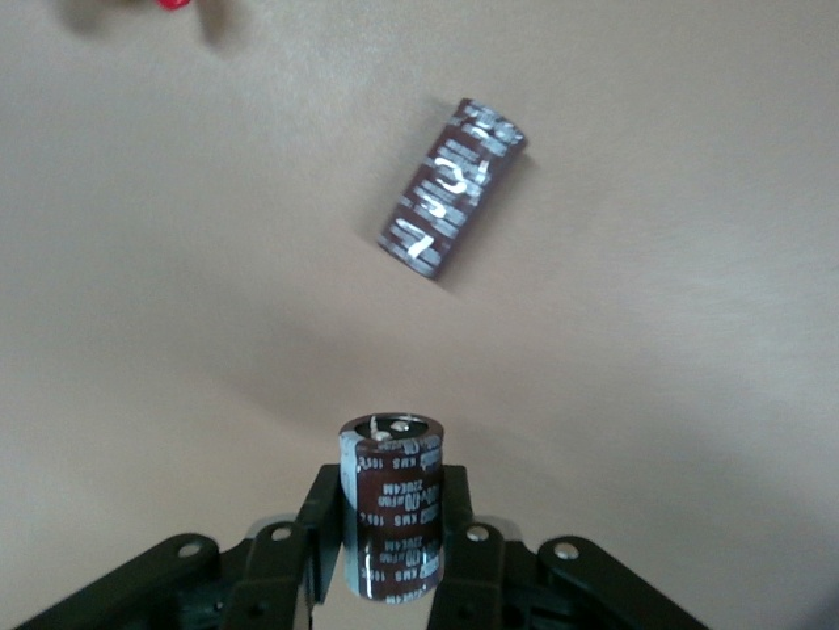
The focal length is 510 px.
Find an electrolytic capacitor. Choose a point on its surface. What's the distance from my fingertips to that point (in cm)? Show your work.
Where the fingertips would meet: at (391, 512), depth ~ 16.4 cm
Electrolytic capacitor: at (391, 505), depth ~ 13.4 cm
Forward = object depth - fingertip depth = 13.4 - 16.4 = -3.0 cm
Right of the fingertips ~ 0.2 cm
Down from the fingertips ~ -1.3 cm
Straight-line distance = sqrt(forward**2 + right**2 + down**2) = sqrt((-3.0)**2 + 0.2**2 + (-1.3)**2) = 3.3 cm
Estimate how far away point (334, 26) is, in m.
0.20
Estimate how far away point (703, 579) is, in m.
0.23
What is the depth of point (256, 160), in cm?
21.0
